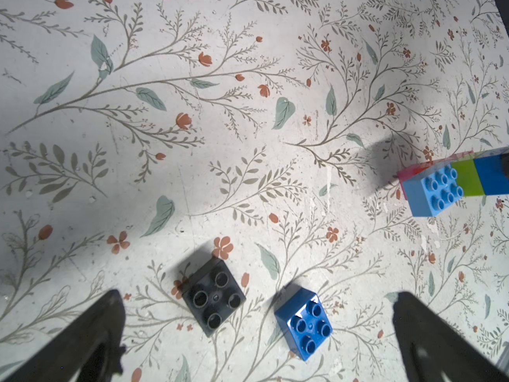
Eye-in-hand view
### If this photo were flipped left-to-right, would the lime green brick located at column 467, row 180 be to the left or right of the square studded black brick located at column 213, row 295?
Left.

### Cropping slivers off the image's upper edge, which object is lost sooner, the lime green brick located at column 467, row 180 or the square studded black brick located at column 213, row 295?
The lime green brick.

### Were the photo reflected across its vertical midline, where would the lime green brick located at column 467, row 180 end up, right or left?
Left.

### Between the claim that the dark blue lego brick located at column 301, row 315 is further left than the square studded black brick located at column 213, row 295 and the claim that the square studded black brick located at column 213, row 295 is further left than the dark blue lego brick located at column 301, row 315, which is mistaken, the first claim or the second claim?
The first claim.

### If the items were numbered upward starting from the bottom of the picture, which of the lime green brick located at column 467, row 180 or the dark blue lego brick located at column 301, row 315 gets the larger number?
The lime green brick.

